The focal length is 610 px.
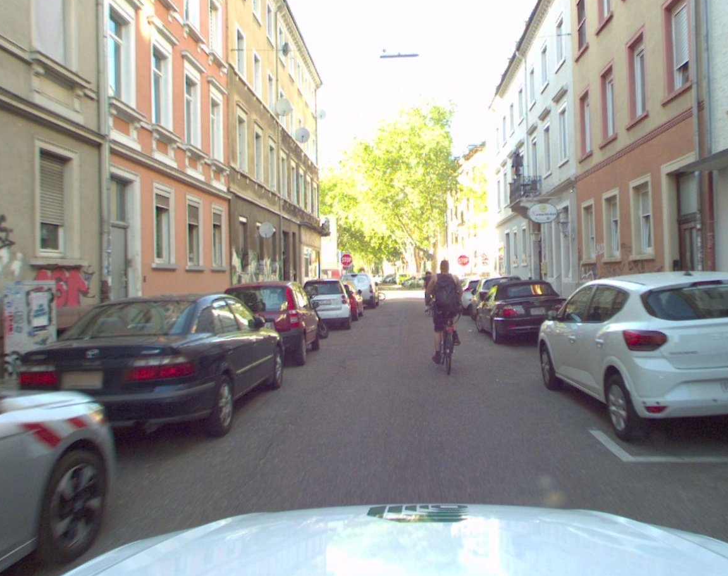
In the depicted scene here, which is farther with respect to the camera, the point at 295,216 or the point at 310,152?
the point at 310,152

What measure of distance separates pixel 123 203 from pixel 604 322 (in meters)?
11.4

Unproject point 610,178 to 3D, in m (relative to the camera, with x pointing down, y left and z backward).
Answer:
(-3.03, -6.99, -16.73)

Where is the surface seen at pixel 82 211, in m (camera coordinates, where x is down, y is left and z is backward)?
(-1.45, 5.26, -11.98)

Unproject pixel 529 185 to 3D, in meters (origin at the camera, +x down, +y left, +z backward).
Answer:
(-4.56, -7.51, -27.00)

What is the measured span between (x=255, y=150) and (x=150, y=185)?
10.4 meters

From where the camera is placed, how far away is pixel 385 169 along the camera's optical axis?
221ft

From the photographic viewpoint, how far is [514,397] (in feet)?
24.8

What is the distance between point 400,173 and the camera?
248 feet

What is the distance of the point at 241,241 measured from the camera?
76.8 feet

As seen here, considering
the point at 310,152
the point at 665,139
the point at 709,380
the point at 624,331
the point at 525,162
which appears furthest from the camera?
the point at 310,152

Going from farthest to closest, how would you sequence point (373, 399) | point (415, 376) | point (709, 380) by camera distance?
point (415, 376)
point (373, 399)
point (709, 380)

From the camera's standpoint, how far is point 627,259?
1564 cm

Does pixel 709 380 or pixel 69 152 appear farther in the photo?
pixel 69 152

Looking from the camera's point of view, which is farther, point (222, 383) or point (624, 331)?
point (222, 383)

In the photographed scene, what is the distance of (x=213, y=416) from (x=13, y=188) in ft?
20.1

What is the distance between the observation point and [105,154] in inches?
496

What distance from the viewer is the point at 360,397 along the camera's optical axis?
7.80 metres

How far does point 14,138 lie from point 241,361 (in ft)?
19.6

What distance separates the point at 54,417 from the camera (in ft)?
11.3

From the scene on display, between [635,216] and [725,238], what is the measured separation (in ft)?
15.1

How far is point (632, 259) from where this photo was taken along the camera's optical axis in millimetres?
15257

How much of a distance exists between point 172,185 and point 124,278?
11.0 ft
